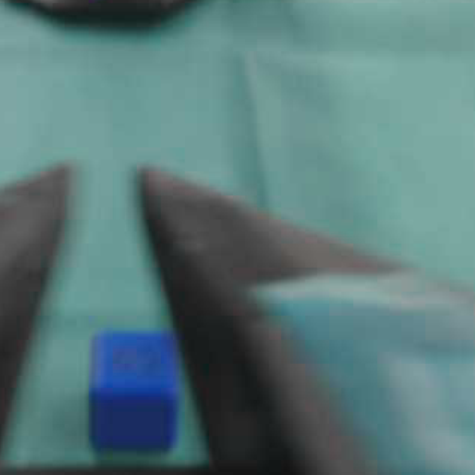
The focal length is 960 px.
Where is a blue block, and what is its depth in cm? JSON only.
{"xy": [134, 388], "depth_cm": 41.3}
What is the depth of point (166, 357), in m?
0.427
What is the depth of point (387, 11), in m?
0.744
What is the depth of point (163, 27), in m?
0.732
